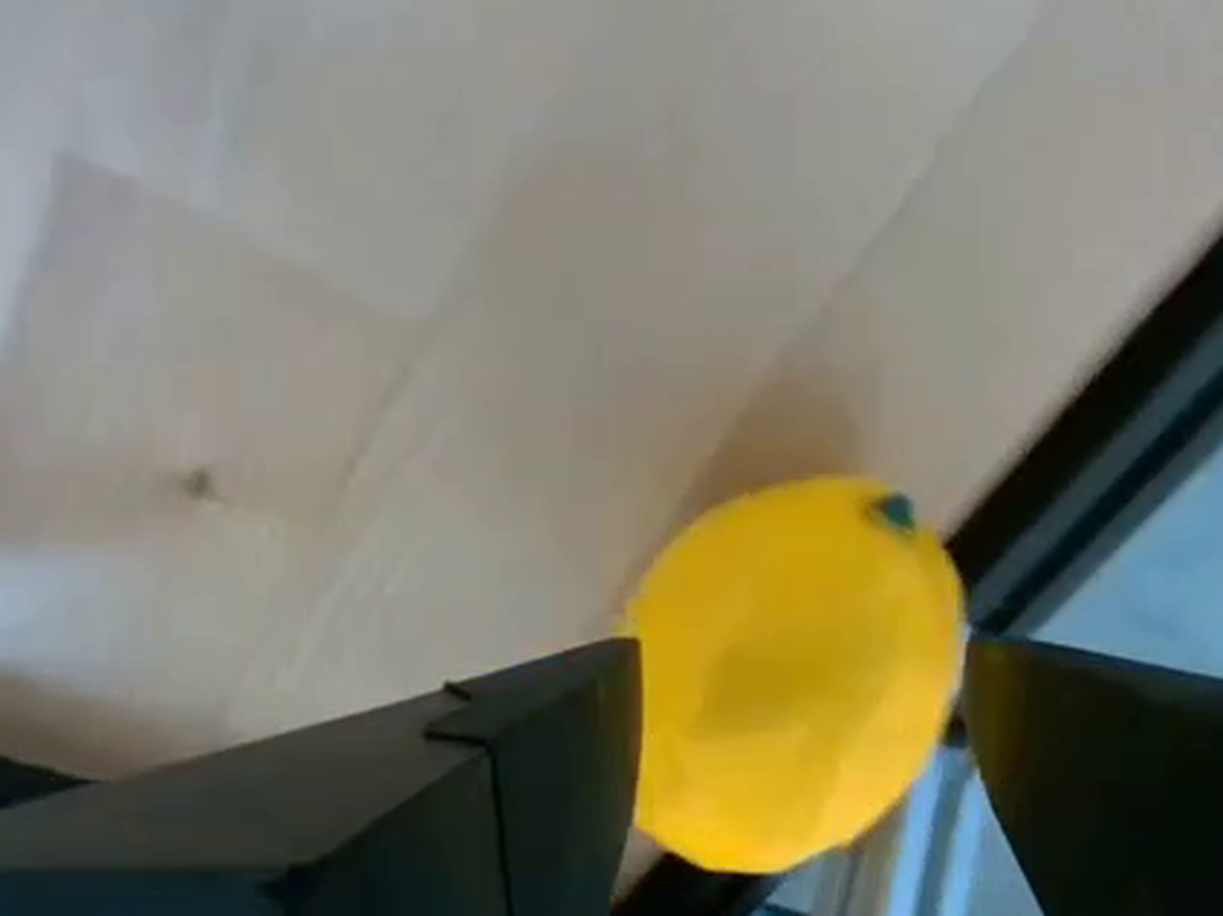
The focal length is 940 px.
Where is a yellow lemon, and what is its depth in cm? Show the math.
Pixel: (796, 614)
Opposite edges: (786, 486), (808, 858)
Size in pixels = sqrt((808 - 786)**2 + (858 - 486)**2) = 373 px
Actual size ~ 4.7 cm
Depth = focal length * actual size / size in pixels = 940 * 4.7 / 373 = 11.8 cm
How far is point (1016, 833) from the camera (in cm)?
9.6
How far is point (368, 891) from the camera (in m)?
0.04
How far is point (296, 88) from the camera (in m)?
0.10
